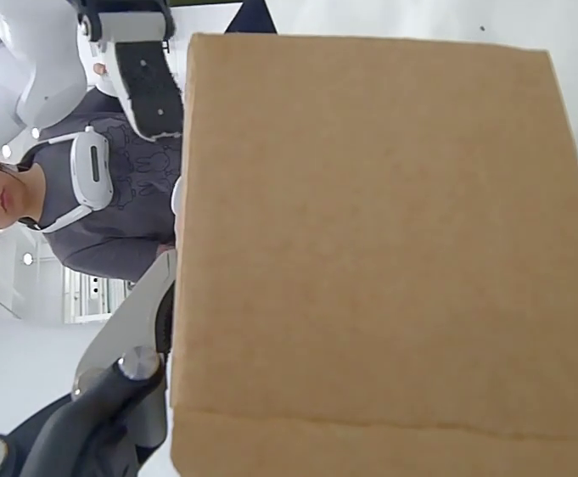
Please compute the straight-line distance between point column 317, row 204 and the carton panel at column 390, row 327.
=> 1.0 inches
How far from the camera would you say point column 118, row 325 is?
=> 3.5 inches
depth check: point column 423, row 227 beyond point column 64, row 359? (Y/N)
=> N
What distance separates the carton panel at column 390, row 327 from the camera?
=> 2.6 inches
